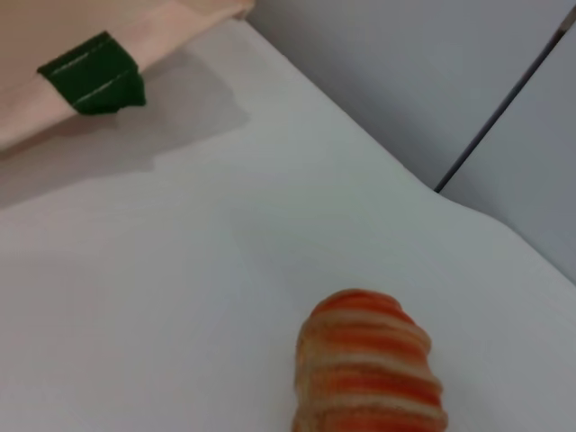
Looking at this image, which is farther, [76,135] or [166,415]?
[76,135]

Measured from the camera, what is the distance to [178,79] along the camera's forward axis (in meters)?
0.345

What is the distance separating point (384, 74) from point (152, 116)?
16.2 cm

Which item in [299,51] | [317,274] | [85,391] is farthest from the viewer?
[299,51]

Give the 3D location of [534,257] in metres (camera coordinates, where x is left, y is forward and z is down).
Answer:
(-0.147, 0.337, 0.025)

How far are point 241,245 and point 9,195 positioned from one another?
0.112m

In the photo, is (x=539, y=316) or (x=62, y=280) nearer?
(x=62, y=280)

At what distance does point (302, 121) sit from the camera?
1.163ft

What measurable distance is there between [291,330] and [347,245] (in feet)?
0.212

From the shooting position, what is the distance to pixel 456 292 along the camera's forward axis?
0.992 ft

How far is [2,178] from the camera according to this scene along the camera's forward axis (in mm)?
265

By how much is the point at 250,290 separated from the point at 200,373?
0.159 ft

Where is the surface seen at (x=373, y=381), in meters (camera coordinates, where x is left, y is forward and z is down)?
(-0.031, 0.216, 0.065)

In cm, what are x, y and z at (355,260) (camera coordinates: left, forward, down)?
(-3.3, 29.6, 2.4)

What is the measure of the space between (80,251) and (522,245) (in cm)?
25.6

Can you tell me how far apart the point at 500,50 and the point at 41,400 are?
0.942 ft

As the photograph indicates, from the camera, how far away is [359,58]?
1.282 feet

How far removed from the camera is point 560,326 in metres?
0.309

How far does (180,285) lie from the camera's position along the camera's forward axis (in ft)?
0.843

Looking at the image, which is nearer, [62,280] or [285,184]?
[62,280]

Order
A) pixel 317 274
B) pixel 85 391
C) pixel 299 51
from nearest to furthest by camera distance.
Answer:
1. pixel 85 391
2. pixel 317 274
3. pixel 299 51

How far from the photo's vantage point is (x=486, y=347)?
0.936 ft

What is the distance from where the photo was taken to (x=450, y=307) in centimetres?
29.5
